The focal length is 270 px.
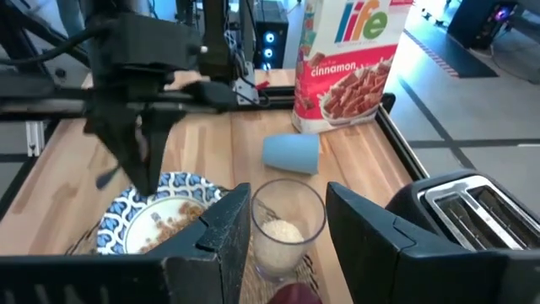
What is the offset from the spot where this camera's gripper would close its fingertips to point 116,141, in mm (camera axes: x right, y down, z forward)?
(-130, -26, 105)

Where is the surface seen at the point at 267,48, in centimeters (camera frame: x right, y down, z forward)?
(-1.8, -80.0, 214.3)

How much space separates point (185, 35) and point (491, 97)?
2.970m

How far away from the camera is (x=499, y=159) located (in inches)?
72.22

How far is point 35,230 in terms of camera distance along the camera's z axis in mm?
426

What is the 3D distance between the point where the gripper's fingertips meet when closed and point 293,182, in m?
0.229

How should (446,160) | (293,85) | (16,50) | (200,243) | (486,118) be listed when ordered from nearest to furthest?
1. (200,243)
2. (16,50)
3. (293,85)
4. (446,160)
5. (486,118)

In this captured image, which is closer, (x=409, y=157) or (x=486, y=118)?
(x=409, y=157)

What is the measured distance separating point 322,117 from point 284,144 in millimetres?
130

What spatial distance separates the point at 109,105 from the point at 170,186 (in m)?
0.270

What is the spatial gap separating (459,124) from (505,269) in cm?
249.6

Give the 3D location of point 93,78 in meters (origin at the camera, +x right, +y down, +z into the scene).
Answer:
(-0.141, -0.058, 0.218)

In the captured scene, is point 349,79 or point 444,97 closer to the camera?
point 349,79

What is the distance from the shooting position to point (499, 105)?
229.0cm

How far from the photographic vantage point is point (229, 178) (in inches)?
20.65

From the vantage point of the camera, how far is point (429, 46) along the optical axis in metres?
3.051

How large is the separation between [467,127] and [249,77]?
80.13 inches

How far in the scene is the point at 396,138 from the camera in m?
0.611

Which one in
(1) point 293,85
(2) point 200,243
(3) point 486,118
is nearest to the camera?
(2) point 200,243

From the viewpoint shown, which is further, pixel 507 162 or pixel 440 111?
pixel 440 111

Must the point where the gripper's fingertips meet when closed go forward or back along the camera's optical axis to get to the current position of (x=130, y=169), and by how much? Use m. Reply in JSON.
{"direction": "forward", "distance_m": 0.110}

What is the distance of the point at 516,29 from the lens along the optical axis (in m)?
3.069

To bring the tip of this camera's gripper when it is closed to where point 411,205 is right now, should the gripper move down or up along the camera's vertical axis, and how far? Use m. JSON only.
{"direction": "down", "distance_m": 0.041}

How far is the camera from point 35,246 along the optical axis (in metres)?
0.409

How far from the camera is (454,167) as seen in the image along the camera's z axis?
5.784 feet

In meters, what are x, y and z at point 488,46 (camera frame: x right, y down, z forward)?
(2.455, -1.164, 3.039)

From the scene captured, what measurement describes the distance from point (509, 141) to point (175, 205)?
7.981 ft
